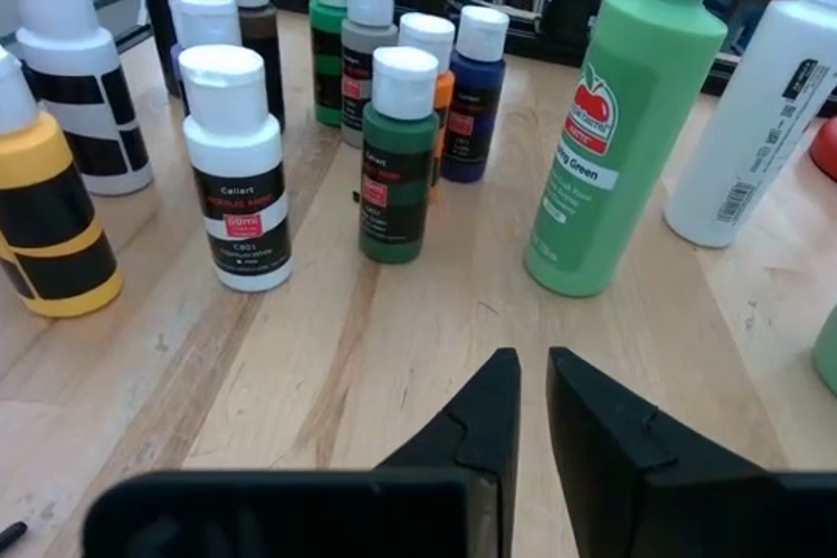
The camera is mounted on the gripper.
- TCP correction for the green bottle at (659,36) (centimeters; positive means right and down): [5.3, -7.5]
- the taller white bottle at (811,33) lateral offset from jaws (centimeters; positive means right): 14.6
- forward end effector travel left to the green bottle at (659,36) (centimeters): 10.3
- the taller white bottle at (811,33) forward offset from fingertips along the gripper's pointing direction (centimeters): 16.9
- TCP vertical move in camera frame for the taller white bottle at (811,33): up
